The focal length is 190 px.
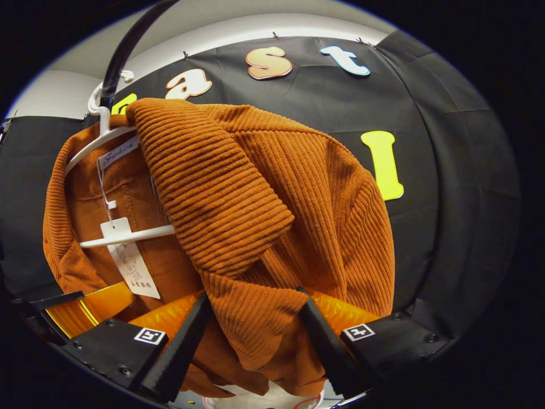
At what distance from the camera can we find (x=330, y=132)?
591 millimetres

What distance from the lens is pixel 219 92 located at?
59.5 cm

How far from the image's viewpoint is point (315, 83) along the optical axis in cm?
58.4

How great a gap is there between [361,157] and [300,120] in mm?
267

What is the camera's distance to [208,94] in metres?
0.596

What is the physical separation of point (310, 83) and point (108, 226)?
0.827 metres

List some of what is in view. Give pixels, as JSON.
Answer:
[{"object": "rail", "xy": [125, 51]}, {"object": "hanger", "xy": [105, 133]}]

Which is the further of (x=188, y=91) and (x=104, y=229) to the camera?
(x=188, y=91)

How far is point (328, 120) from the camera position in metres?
0.592

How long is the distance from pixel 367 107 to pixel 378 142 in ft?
0.635

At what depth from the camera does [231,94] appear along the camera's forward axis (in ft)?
1.956

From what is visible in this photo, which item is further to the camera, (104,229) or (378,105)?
(378,105)

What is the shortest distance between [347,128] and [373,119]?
0.153 m

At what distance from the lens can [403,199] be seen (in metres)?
0.583

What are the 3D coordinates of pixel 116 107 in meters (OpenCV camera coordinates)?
(-0.849, -0.647, 0.575)

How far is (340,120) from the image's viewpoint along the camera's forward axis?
0.589 meters

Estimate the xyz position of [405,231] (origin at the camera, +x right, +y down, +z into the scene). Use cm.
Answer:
(55.8, 11.8, 59.1)
